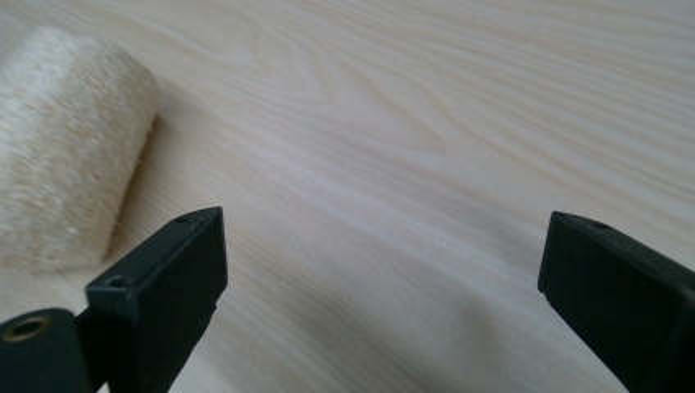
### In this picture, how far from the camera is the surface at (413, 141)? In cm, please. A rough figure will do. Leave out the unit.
16

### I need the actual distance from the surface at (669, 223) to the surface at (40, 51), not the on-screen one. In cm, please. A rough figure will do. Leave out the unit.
24

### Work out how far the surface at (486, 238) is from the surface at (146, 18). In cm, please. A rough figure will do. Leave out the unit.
22

